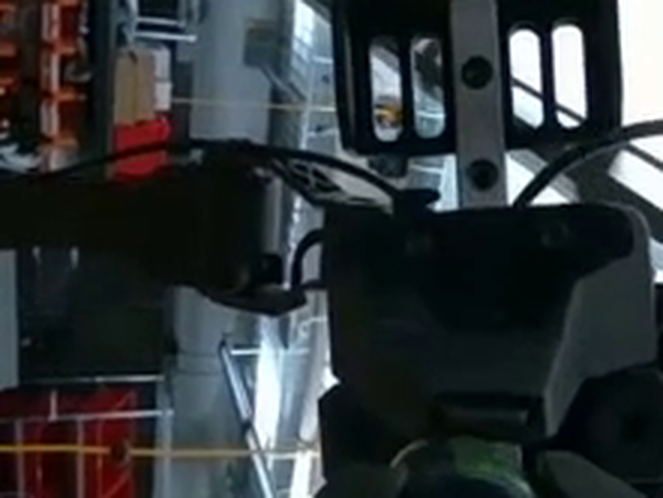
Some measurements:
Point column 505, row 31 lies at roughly 19 centimetres from the camera.
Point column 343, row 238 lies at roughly 17 centimetres from the camera.
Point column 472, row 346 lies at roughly 15 centimetres from the camera.
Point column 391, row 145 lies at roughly 20 centimetres from the camera.
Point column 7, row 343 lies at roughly 231 centimetres from the camera.
